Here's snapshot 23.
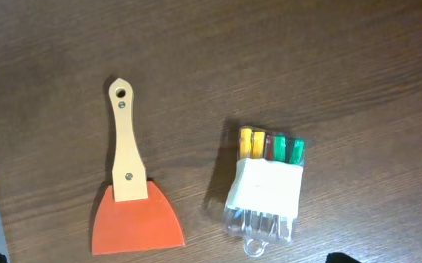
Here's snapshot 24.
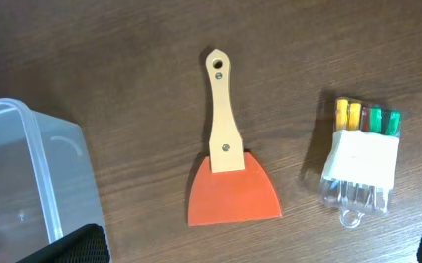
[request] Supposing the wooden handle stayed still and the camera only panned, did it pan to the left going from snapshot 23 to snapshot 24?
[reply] yes
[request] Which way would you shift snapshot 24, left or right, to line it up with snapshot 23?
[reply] left
